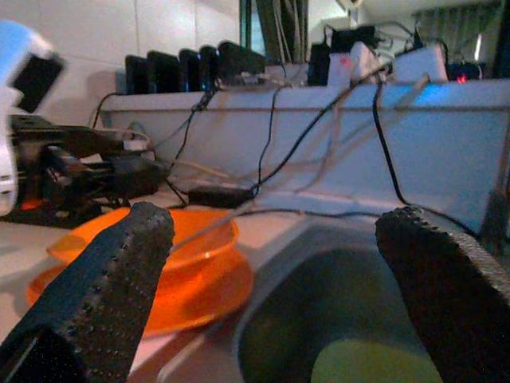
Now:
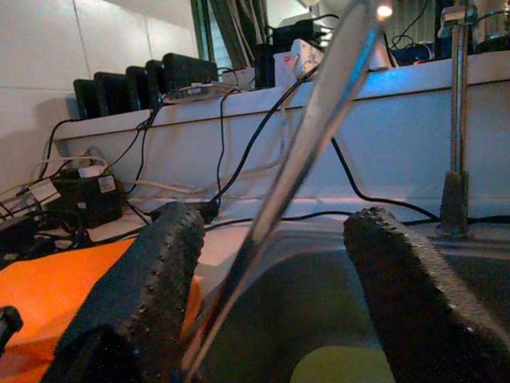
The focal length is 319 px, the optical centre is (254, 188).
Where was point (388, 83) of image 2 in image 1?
[444, 96]
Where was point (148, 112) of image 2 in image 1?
[199, 95]
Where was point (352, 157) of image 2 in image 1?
[396, 163]
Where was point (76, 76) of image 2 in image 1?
[127, 51]
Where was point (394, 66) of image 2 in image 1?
[450, 81]
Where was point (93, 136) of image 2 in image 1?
[138, 111]
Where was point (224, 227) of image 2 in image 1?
[260, 214]
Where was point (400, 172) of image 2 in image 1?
[442, 184]
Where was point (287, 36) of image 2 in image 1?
[346, 38]
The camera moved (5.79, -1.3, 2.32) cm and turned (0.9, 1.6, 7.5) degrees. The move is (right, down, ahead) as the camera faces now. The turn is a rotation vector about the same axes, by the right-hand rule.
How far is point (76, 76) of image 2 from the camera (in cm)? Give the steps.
Match in image 1: (127, 51)
Lens distortion: small
Without the rotation = (127, 51) rotated by (-0.9, -1.6, -7.5) degrees = (101, 74)
Disparity in x = 101 - 76 = 25 px
Pixels from centre = 101 - 254 = -153 px
Depth = (focal length * move right - pixels from centre * move ahead) / disparity = (319 * 5.79 - (-153) * 2.32) / 25 = (1847.01 - (-354.96)) / 25 = 2201.97 / 25 = 88.1 cm
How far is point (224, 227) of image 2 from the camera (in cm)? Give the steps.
Match in image 1: (260, 214)
Lens distortion: small
Without the rotation = (260, 214) rotated by (-0.9, -1.6, -7.5) degrees = (255, 219)
Disparity in x = 255 - 224 = 31 px
Pixels from centre = 255 - 254 = 1 px
Depth = (focal length * move right - pixels from centre * move ahead) / disparity = (319 * 5.79 - 1 * 2.32) / 31 = (1847.01 - 2.32) / 31 = 1844.69 / 31 = 59.5 cm
